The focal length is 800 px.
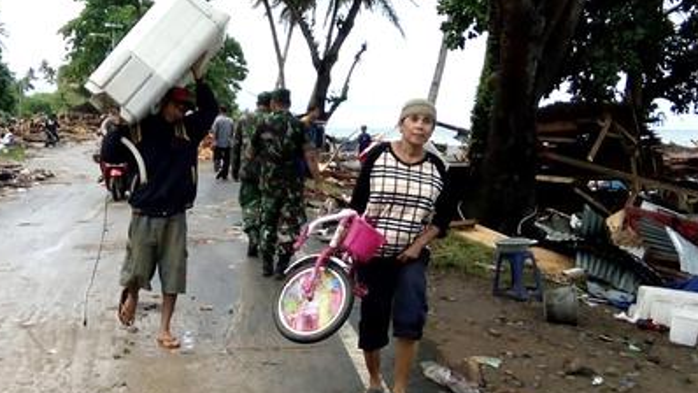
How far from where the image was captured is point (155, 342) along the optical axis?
5510mm

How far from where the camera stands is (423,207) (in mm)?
4206

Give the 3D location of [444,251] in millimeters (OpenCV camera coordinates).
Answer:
(1117, 644, 9373)

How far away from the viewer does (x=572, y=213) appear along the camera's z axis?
43.1ft

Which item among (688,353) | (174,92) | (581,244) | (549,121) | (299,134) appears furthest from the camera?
(549,121)

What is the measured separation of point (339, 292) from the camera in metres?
4.40

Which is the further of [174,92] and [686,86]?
[686,86]

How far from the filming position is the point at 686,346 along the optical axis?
6.55 metres

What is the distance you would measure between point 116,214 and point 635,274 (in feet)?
25.3

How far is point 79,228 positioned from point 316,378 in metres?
6.97

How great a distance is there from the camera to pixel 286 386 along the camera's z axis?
4753 mm

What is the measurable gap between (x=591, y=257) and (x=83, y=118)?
150 feet

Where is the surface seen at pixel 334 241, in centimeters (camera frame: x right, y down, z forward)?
(-8, 24, 432)

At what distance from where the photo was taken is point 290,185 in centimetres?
763

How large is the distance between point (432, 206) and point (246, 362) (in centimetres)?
178

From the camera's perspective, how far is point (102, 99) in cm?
486

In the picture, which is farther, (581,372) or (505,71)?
(505,71)

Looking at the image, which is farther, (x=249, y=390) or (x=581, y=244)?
(x=581, y=244)

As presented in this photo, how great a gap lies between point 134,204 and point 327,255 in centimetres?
151

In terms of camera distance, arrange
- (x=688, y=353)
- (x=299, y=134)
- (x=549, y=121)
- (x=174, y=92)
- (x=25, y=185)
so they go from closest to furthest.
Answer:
(x=174, y=92)
(x=688, y=353)
(x=299, y=134)
(x=549, y=121)
(x=25, y=185)

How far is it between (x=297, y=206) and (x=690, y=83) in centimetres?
1444

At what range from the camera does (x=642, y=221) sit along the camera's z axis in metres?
9.52

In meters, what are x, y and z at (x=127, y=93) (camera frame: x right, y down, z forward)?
(-1.33, -0.61, 4.73)
